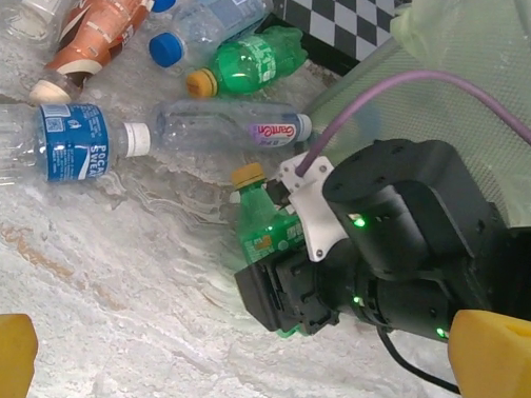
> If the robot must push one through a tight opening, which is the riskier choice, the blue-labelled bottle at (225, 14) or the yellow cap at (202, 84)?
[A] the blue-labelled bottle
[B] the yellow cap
[A] the blue-labelled bottle
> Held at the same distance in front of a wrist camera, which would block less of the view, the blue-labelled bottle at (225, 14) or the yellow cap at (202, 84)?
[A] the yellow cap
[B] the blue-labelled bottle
[A] the yellow cap
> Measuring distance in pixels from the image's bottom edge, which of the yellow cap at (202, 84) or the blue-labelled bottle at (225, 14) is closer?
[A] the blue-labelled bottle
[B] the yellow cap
[B] the yellow cap
